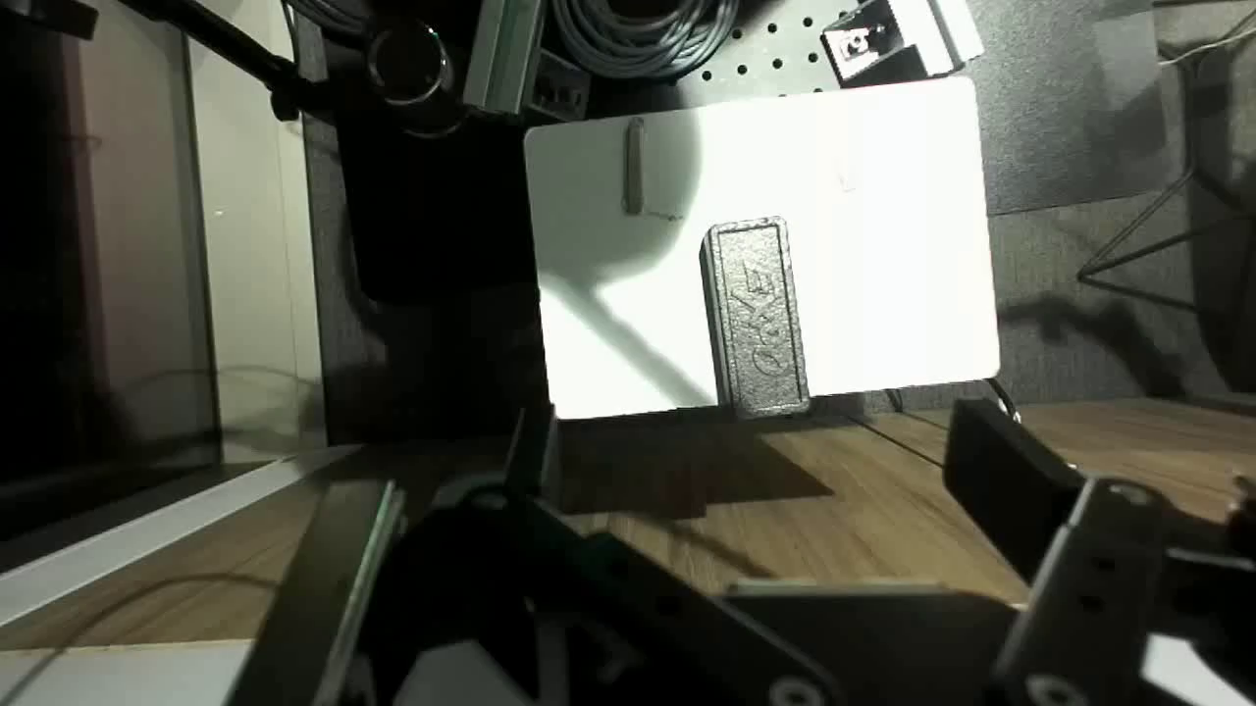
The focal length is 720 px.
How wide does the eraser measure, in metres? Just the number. 0.058
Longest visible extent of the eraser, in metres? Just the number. 0.128
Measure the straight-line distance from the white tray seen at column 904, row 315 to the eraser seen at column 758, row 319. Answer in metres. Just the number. 0.097
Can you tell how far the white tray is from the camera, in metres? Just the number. 0.473
